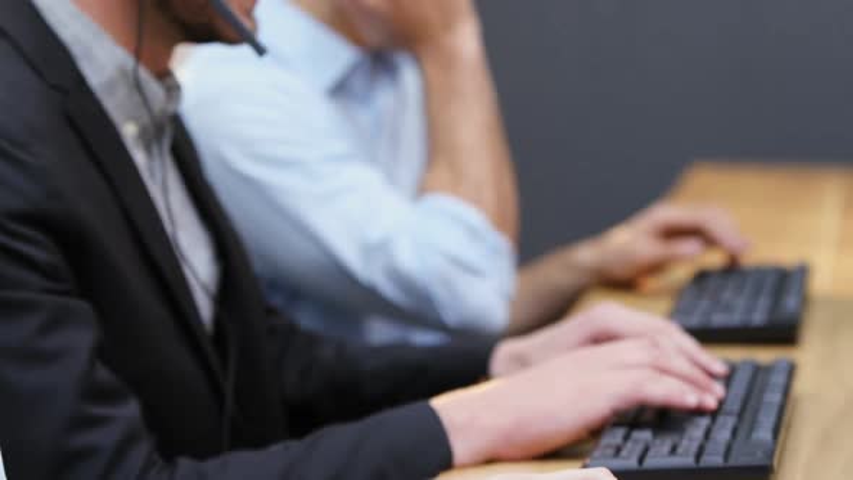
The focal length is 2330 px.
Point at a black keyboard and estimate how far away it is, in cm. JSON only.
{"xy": [743, 304], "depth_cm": 219.0}
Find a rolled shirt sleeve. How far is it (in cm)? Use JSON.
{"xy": [340, 207], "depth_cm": 223.5}
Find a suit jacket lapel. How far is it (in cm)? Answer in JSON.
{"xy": [237, 305], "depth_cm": 205.2}
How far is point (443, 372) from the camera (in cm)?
208.6
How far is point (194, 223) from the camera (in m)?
2.042
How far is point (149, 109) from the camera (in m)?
1.953
